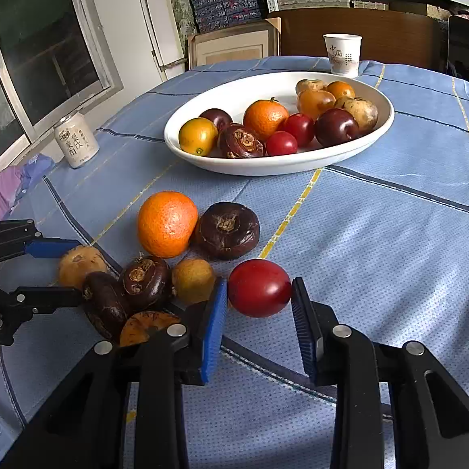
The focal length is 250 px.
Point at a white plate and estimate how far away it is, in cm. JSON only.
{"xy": [233, 96], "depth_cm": 33.5}
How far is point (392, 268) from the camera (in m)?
0.141
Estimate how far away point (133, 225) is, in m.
0.210
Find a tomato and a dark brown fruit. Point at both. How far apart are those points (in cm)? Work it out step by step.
Tomato: pixel (259, 289), depth: about 11.9 cm
Dark brown fruit: pixel (228, 227), depth: about 16.2 cm
Gap across the image: about 3.6 cm
Depth gap = 16.2 - 11.9 = 4.3 cm
Straight-line distance = sqrt(gap across the image^2 + depth gap^2) = sqrt(3.6^2 + 4.3^2) = 5.6 cm
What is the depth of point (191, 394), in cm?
10.9
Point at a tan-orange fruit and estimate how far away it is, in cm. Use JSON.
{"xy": [168, 216], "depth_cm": 15.1}
